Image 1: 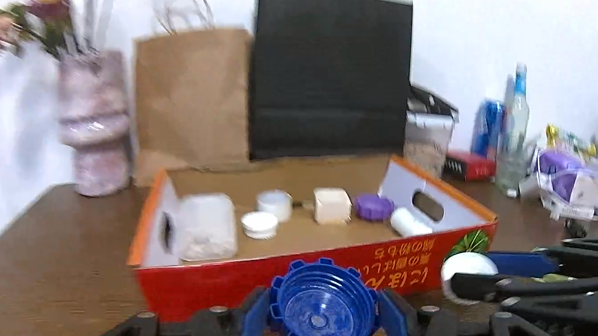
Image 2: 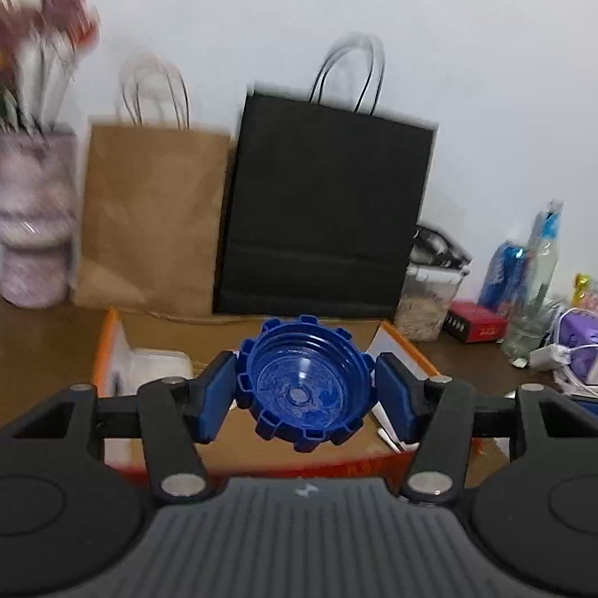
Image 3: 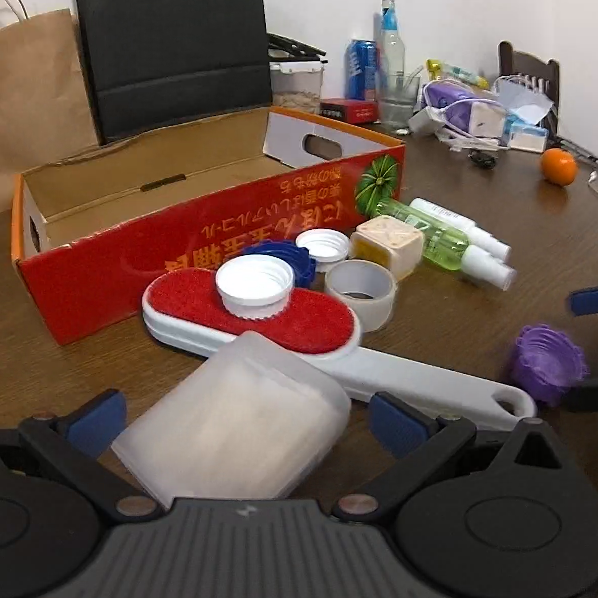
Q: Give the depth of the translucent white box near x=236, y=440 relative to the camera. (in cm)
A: 13.3 cm
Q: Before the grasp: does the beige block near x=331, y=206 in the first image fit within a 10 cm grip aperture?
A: yes
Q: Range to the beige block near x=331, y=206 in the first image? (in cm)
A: 41.6 cm
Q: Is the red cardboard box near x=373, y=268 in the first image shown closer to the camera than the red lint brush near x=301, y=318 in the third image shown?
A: no
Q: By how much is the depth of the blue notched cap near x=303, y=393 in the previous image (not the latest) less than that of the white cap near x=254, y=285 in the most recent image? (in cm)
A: 4.5 cm
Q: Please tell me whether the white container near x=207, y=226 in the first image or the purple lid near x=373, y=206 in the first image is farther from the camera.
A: the purple lid
